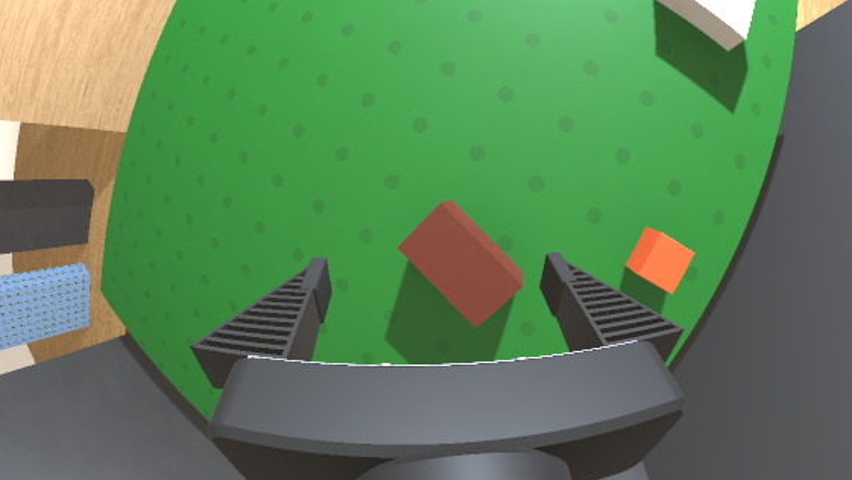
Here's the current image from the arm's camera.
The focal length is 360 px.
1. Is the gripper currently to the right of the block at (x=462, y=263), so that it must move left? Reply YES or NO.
NO
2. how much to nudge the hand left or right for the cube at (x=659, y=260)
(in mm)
148 mm right
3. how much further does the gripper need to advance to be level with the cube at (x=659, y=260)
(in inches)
1.5 in
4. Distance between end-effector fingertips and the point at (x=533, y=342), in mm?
151 mm
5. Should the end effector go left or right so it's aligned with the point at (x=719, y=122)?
right
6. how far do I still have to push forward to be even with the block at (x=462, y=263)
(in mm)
64 mm
